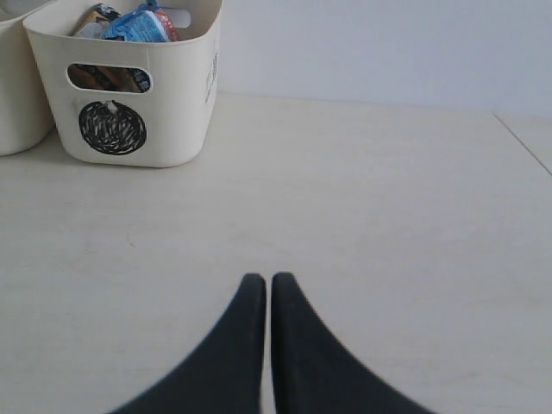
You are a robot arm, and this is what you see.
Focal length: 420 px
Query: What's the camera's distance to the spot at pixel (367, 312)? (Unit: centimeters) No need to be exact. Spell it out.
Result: thirty-three centimetres
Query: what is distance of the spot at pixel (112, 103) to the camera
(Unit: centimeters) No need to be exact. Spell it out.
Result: forty-two centimetres
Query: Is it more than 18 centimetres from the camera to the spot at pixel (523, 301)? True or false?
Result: true
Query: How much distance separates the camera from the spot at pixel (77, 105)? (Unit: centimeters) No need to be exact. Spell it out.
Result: forty-two centimetres
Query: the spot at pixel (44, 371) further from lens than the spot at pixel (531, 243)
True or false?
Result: false
